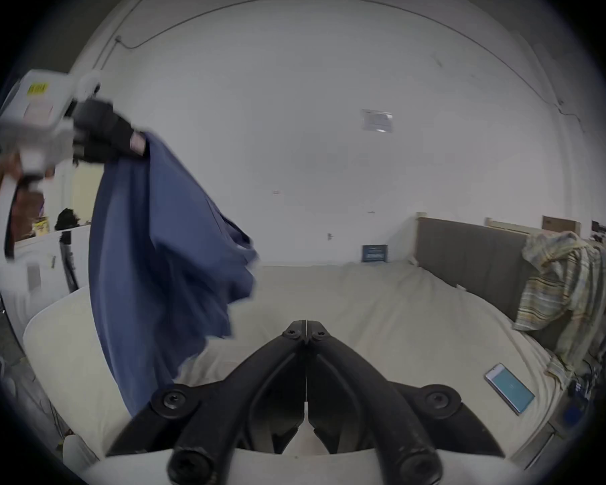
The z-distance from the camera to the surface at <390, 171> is 1113 mm.
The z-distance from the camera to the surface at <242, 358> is 407 mm.
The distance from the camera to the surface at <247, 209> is 1187 mm.
